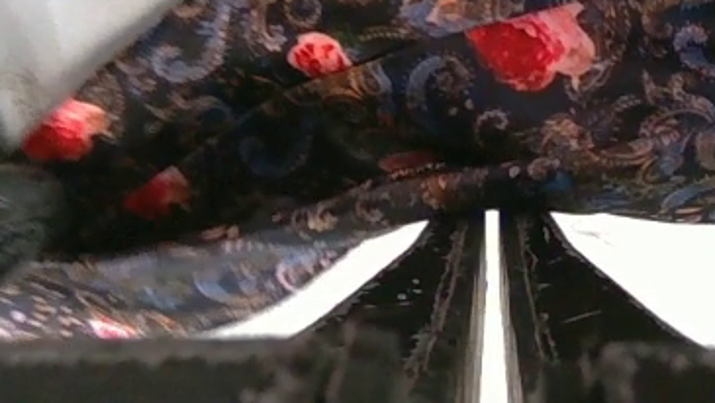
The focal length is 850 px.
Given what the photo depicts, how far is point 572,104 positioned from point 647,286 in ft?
0.17

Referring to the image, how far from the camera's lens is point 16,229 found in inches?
6.14

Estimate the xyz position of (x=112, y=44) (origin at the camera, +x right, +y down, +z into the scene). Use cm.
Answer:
(-4.2, -2.8, 15.4)

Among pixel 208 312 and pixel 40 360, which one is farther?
pixel 208 312

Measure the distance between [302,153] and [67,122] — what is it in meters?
0.04

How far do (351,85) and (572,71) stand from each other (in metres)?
0.04

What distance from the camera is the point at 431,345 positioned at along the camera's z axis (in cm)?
8.0

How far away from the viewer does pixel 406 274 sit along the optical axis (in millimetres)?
102

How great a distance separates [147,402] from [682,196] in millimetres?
113

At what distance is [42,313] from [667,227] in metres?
0.12

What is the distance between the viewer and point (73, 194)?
0.550 ft

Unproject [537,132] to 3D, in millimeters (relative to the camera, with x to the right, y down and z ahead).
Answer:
(29, -11, 132)

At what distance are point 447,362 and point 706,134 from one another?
0.07m

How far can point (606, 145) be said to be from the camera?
0.426ft

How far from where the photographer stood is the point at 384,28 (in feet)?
0.44

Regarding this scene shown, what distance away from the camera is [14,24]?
0.512 feet

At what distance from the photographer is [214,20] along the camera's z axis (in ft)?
0.46

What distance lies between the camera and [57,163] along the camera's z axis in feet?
0.54

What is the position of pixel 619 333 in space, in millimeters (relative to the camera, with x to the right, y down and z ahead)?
(25, 13, 80)

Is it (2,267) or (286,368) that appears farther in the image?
(2,267)
